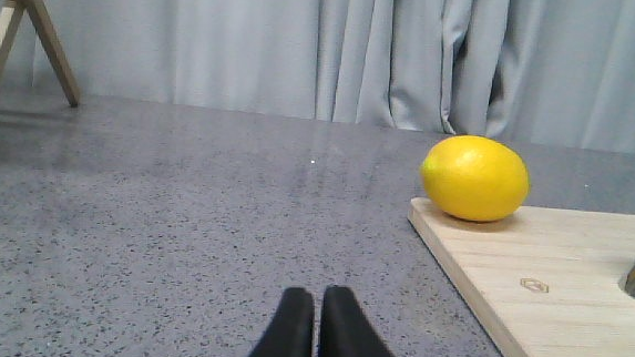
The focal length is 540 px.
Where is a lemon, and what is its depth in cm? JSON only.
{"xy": [477, 179], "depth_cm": 38.8}
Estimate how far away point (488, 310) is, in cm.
31.1
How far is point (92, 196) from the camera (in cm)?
42.3
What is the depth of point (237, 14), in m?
0.728
